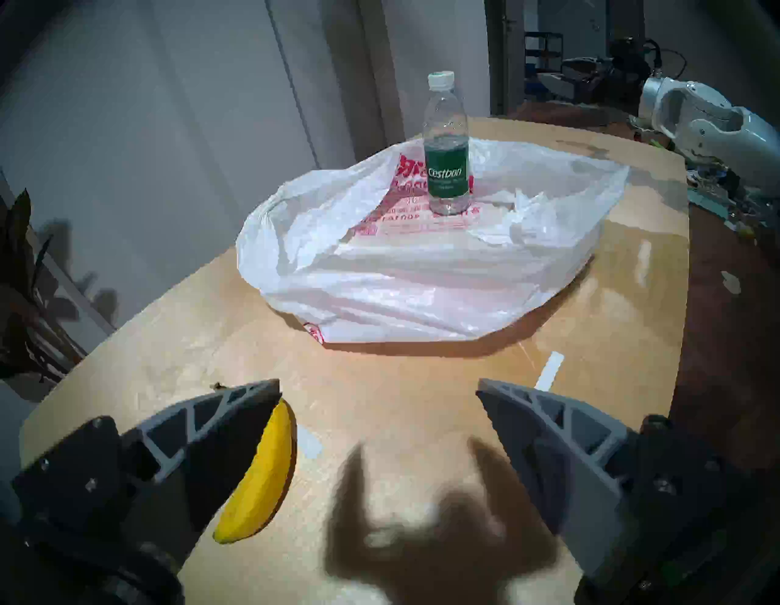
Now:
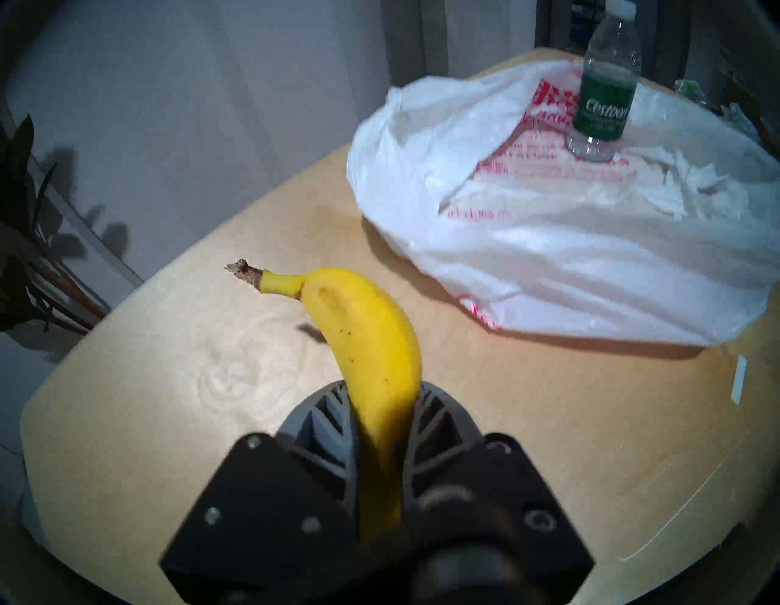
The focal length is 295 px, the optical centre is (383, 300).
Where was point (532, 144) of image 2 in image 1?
[403, 208]
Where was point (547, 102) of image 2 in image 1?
[413, 173]
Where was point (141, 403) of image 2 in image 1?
[103, 410]
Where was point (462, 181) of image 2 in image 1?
[333, 245]
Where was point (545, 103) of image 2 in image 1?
[411, 174]
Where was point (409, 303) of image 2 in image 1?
[280, 333]
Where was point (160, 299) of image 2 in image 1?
[123, 342]
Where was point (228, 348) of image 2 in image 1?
[161, 371]
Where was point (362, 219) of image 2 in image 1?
hidden
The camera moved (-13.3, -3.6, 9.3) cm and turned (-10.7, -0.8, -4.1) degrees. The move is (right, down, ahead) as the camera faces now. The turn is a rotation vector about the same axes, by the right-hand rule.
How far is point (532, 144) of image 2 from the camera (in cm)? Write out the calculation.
Match in image 1: (403, 208)
Lens distortion: too large to triangulate
Estimated depth ≈ 34.2 cm
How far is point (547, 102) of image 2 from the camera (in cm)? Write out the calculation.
Match in image 1: (413, 173)
Lens distortion: too large to triangulate
Estimated depth ≈ 32.2 cm
